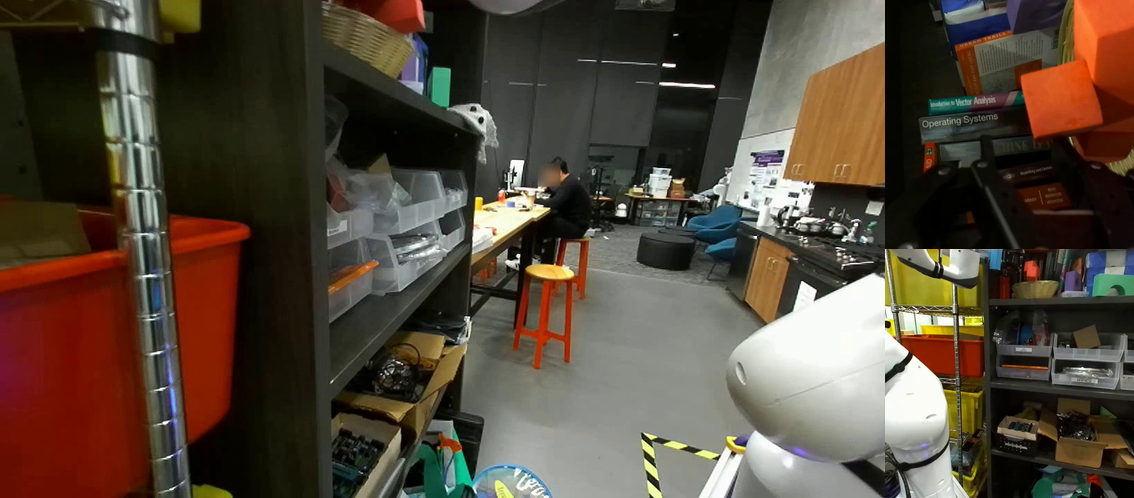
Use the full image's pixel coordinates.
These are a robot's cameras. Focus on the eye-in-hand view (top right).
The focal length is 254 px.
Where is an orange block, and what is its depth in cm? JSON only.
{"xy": [1061, 99], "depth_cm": 13.7}
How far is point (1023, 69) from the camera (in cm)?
40.1
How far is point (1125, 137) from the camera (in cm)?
17.8
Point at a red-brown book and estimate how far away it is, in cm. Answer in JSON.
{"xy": [1044, 197], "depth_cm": 29.8}
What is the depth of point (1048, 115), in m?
0.14
